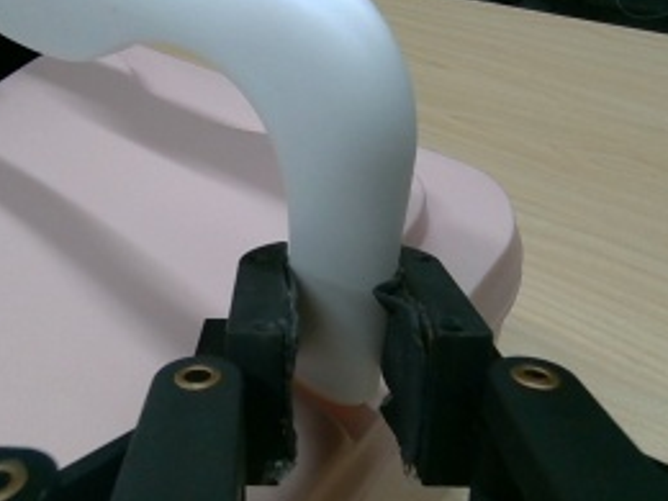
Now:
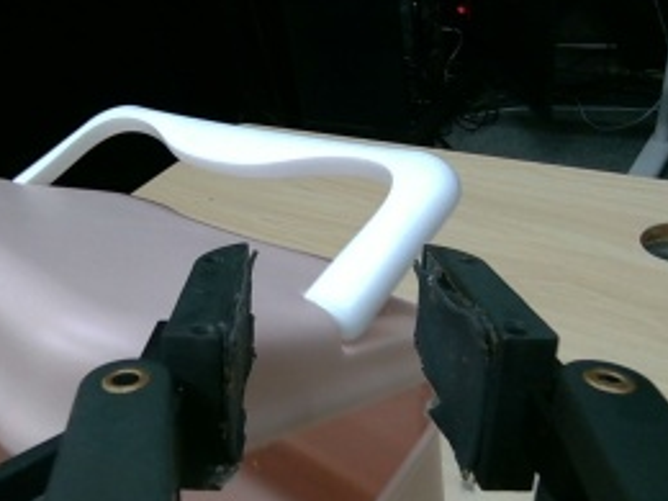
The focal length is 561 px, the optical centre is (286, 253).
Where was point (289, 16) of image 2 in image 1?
out of view
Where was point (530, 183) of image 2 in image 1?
[586, 44]
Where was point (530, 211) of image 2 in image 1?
[585, 76]
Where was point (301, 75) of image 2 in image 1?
out of view
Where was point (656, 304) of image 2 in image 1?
out of view
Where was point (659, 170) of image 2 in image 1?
out of view
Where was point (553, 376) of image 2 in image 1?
on the gripper
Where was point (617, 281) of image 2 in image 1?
out of view
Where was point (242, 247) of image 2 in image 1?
on the gripper
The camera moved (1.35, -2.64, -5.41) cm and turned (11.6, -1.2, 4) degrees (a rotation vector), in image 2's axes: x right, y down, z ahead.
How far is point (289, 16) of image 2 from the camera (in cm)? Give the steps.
Same point in image 1: out of view, so can't triangulate
Depth ≈ 159.5 cm
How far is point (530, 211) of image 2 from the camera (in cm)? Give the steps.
Same point in image 1: (585, 76)
Lens distortion: small
Without the rotation = (585, 76) rotated by (-11.6, 1.2, -4) degrees = (578, 174)
Disparity in x = 578 − 530 = 48 px
Pixels from centre = 578 − 286 = 292 px
Depth = (focal length × move right − pixels from centre × move ahead) / disparity = (561 × 1.35 − 292 × (-5.41)) / 48 = (757.35 − (-1579.72)) / 48 = 2337.07 / 48 = 48.7 cm
